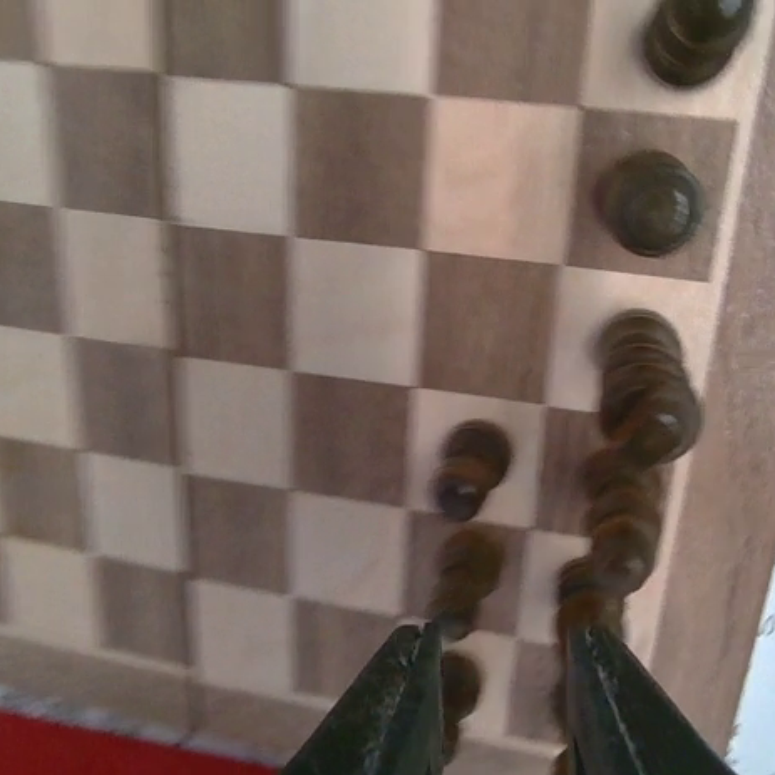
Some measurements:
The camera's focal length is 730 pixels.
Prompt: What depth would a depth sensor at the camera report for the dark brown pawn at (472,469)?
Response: It's about 0.144 m away.

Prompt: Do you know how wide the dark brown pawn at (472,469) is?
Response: 0.013 m, roughly.

